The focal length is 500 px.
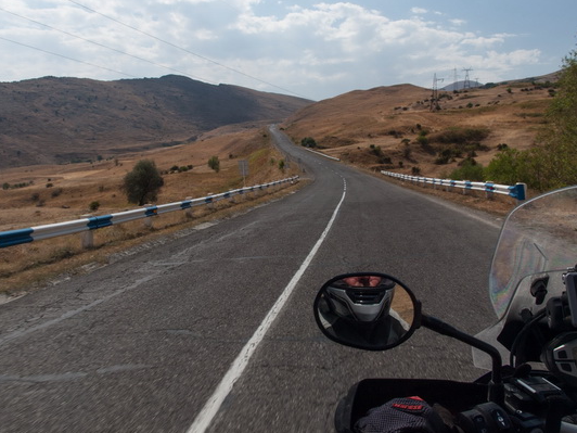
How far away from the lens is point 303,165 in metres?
61.9

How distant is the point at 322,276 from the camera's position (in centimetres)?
769

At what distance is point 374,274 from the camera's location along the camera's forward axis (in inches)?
80.1

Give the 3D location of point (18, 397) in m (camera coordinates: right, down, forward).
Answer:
(-2.06, 1.39, 3.86)

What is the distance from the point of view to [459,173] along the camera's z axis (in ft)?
136

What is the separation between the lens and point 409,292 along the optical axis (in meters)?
1.98

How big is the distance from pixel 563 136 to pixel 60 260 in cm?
1511

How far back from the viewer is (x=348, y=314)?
2041mm

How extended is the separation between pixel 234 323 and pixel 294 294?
1367 millimetres

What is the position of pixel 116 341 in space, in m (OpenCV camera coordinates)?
(-1.74, 1.26, 5.10)

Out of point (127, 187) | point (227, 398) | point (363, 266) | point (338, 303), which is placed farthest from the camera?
point (127, 187)

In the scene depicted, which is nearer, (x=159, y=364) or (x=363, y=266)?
(x=159, y=364)

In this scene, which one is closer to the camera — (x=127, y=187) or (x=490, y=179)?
(x=490, y=179)

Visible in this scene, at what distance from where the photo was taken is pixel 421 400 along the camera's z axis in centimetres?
181

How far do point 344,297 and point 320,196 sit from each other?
80.1ft

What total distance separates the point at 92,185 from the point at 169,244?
65.2 m

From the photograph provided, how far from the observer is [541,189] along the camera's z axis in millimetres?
18140

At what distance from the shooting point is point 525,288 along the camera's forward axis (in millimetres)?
2471

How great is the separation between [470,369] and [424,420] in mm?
2665

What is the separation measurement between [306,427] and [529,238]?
1.79 metres

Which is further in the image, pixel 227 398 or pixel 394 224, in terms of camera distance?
pixel 394 224

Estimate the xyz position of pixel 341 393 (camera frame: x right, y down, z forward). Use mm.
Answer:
(387, 1301, 3680)

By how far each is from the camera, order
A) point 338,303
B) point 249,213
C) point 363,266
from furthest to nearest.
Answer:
point 249,213 > point 363,266 > point 338,303
